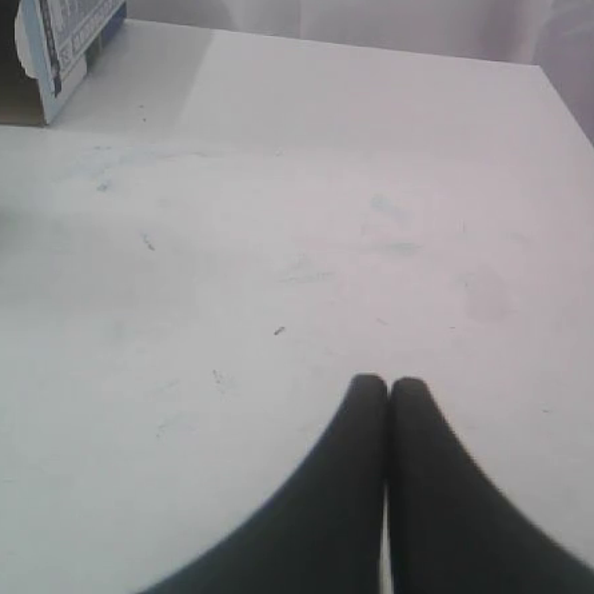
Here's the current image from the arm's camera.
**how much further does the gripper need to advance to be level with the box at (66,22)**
0.36 m

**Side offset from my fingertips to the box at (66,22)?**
left 0.21 m

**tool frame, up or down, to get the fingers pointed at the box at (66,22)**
up

